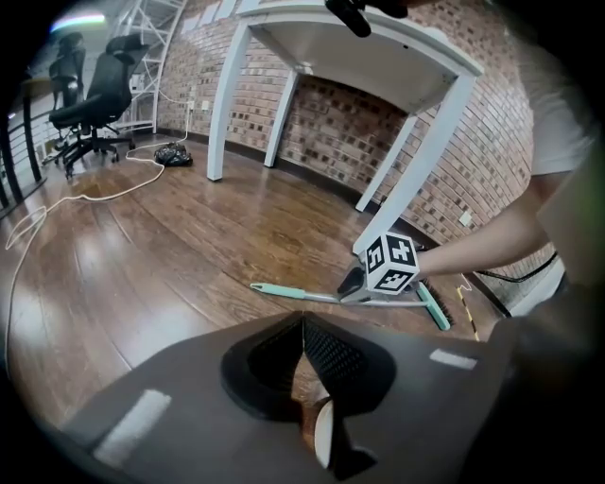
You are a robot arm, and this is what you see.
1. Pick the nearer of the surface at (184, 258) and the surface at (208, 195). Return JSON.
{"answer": "surface at (184, 258)"}
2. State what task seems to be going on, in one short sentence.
Someone seems to be handling a broom to sweep the floor.
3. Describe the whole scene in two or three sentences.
A white table stands on a shiny wooden floor against a brick wall, with black office chairs and a loose white cable off to the left. On the right, a person's arm reaches down toward a broom with green and silver parts, and a cube with black-and-white markers is near the hand. Black gripper jaws fill the bottom middle of the view.
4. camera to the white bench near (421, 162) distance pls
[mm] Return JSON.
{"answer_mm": 301}
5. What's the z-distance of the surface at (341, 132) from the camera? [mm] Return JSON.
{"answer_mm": 764}
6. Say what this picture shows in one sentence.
A fisheye view from a gripper shows a white table against a brick wall, with a person's hand near a green-handled broom on a wooden floor.
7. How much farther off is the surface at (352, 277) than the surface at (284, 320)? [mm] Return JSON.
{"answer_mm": 234}
